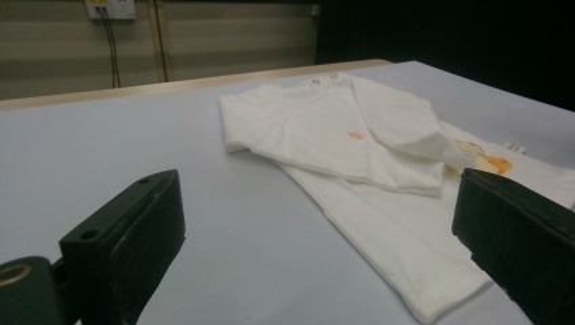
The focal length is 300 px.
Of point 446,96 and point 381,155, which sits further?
point 446,96

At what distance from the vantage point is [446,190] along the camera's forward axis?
283mm

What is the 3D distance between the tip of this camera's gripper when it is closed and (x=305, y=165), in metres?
0.17

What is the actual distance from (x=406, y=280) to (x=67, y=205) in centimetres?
25.5

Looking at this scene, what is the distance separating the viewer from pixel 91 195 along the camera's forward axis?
0.779 ft

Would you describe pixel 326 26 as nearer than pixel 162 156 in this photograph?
No

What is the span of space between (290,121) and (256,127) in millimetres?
53

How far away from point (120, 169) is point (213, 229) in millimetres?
117

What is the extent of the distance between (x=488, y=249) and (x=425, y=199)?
20.1cm

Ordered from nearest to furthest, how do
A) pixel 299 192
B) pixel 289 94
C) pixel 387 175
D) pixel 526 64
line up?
pixel 299 192
pixel 387 175
pixel 289 94
pixel 526 64

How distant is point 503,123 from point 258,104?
0.36 metres

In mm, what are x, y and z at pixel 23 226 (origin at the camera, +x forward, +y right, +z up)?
(207, -188, -46)

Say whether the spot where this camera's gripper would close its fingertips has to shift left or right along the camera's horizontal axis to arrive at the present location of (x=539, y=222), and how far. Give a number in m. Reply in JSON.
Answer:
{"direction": "right", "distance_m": 0.046}

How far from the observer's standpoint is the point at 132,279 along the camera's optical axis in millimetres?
65

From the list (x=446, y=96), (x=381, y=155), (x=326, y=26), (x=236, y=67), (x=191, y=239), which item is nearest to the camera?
(x=191, y=239)

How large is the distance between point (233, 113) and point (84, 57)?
1.21 m

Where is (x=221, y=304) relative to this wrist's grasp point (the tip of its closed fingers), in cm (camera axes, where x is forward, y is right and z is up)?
(6.0, -4.9, -7.6)

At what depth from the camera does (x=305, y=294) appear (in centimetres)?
18.2

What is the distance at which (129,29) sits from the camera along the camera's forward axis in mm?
1265

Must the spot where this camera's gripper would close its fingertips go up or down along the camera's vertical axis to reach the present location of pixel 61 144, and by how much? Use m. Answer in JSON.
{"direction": "up", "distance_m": 0.026}

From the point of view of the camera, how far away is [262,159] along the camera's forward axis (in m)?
0.30

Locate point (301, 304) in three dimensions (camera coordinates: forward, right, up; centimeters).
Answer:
(17.7, 0.8, -8.5)

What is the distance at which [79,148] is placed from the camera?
11.46 inches

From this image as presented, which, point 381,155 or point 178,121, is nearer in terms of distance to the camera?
point 381,155

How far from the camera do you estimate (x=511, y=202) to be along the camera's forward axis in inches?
2.82

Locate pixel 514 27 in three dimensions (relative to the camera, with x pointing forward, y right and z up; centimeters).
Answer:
(74.7, 57.9, 34.6)

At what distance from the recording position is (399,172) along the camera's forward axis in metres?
0.29
